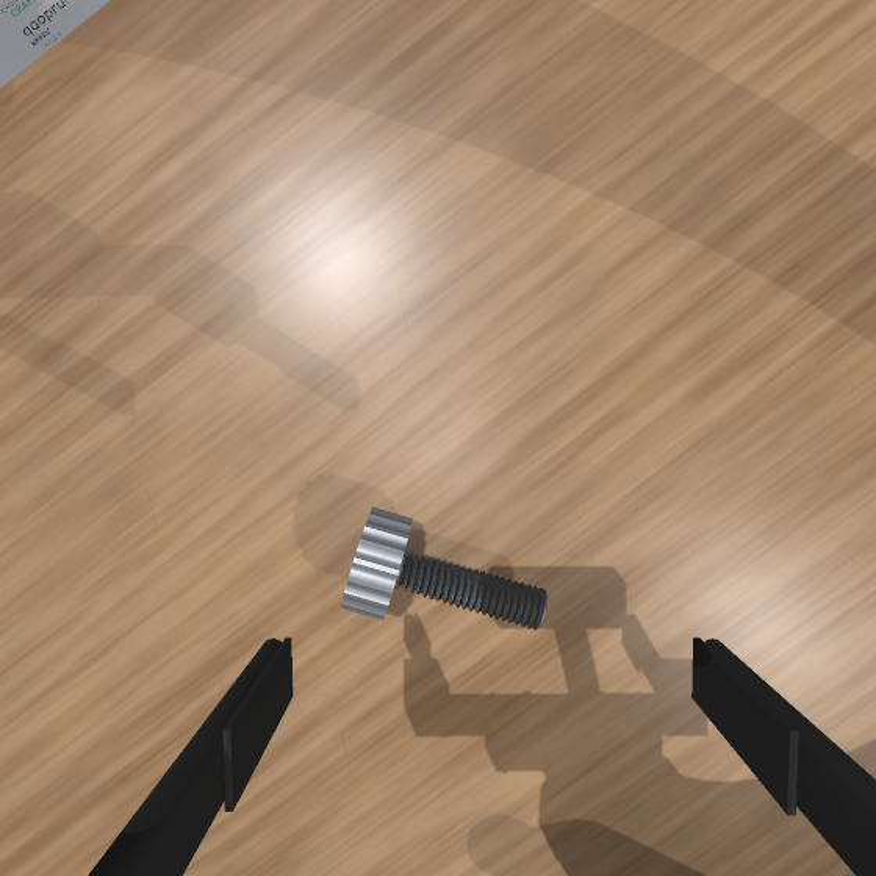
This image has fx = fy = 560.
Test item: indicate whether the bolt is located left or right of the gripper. left
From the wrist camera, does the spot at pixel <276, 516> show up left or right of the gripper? left
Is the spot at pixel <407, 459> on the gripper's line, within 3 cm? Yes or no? no
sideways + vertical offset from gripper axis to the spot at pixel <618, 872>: 8.0 cm to the right / 18.4 cm down
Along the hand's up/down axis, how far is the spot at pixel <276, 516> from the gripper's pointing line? 0.6 cm up
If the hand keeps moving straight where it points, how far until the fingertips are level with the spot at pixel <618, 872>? roughly 14.8 cm
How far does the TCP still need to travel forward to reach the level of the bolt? roughly 11.6 cm
